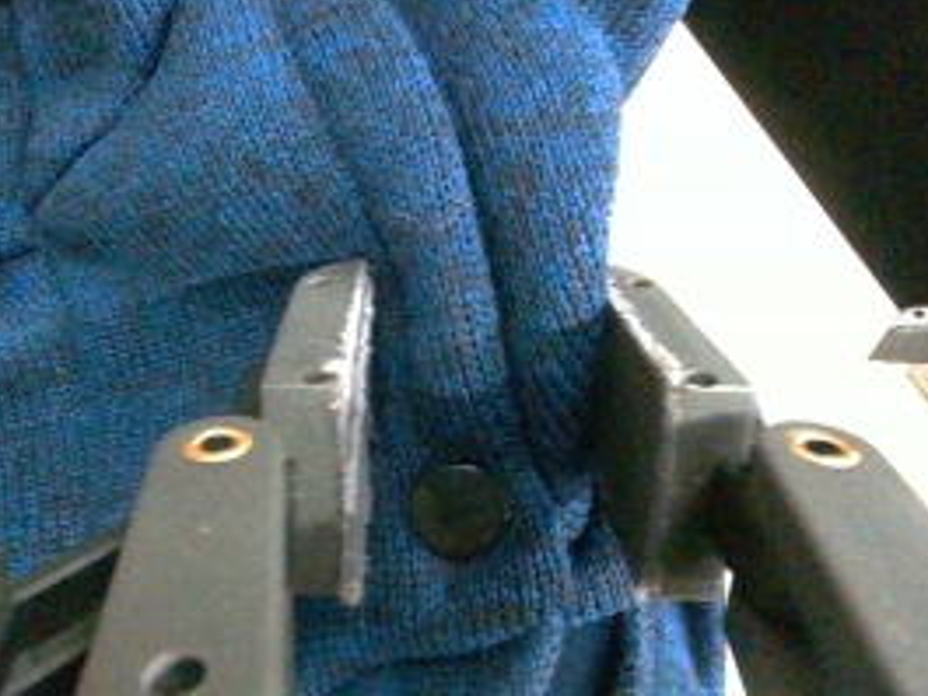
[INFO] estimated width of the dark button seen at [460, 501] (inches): 0.5
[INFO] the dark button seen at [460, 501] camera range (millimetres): 100
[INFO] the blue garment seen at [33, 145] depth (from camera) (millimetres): 137
